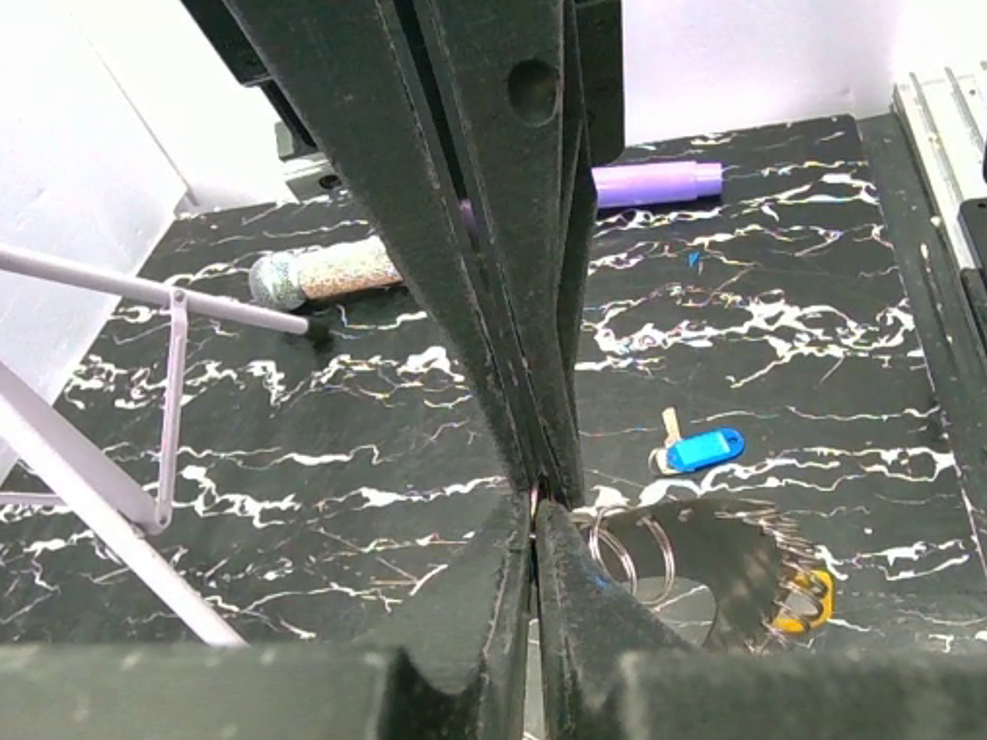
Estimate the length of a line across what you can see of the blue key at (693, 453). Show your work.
Physical span ≈ 5.0 cm
Endpoints: (666, 462), (743, 439)
Span in pixels = sqrt((743 - 666)^2 + (462 - 439)^2) = 80 px
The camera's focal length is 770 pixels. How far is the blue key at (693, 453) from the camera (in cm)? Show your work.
Distance from the camera = focal length * physical span / span in pixels = 770 * 5.0 / 80 = 48.1 cm
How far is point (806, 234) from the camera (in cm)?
58.3
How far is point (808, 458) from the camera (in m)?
0.457
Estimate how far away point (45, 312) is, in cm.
67.7
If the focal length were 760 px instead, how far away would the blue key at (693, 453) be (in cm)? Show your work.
Distance from the camera = focal length * physical span / span in pixels = 760 * 5.0 / 80 = 47.5 cm
